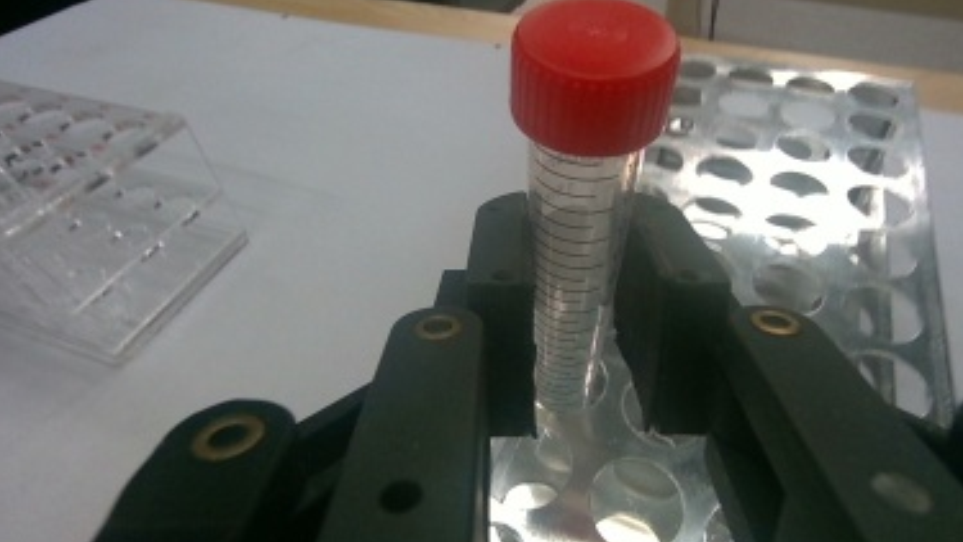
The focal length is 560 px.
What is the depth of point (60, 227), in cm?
21.2
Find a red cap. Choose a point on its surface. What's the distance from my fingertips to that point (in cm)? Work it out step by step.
Where the fingertips would meet: at (577, 278), depth ≈ 11.2 cm
Red cap: at (597, 52), depth ≈ 6.0 cm
Forward = object depth - fingertip depth = 6.0 - 11.2 = -5.2 cm
Right of the fingertips ≈ -0.2 cm
Down from the fingertips ≈ -2.7 cm
Distance = √(forward² + right² + down²) = √((-5.2)² + (-0.2)² + (-2.7)²) = 5.9 cm
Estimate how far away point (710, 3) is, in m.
1.43
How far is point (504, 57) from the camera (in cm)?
40.9
